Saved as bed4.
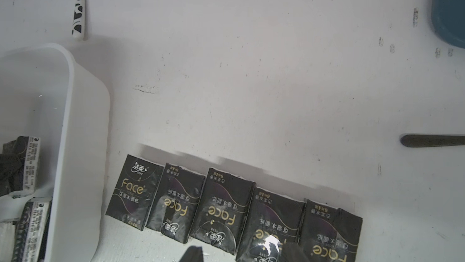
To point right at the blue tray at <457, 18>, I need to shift 213 millimeters to the right and 89 millimeters up.
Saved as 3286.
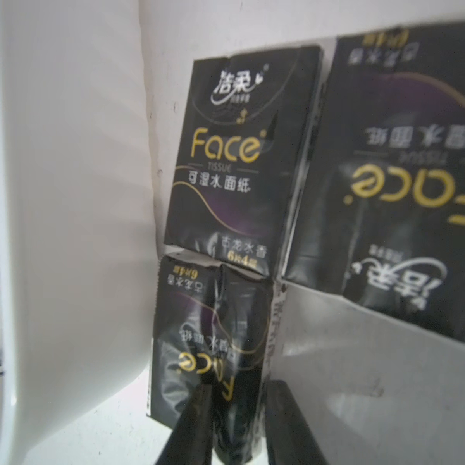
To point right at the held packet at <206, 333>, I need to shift 8 millimeters to the left and 27 millimeters up.
